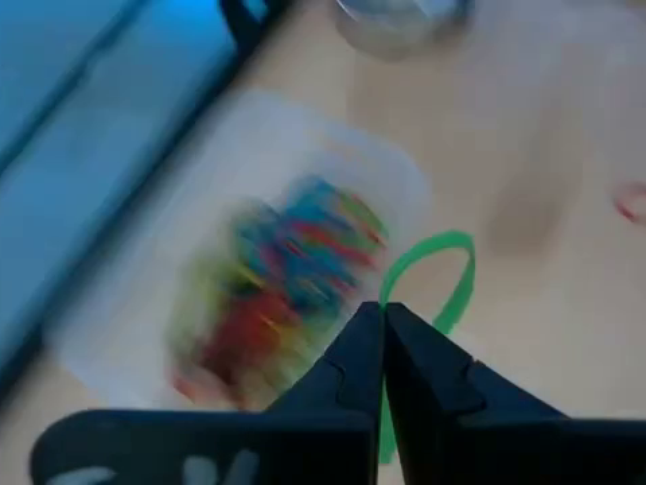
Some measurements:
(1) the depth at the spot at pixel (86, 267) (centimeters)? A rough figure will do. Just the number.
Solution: 33
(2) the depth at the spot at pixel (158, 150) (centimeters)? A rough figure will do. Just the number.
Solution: 37
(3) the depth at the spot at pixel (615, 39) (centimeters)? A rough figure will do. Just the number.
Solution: 36
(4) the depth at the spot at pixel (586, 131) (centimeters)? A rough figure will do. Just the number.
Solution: 33
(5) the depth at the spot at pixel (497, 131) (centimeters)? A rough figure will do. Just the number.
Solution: 34
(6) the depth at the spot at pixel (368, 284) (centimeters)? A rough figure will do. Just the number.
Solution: 30
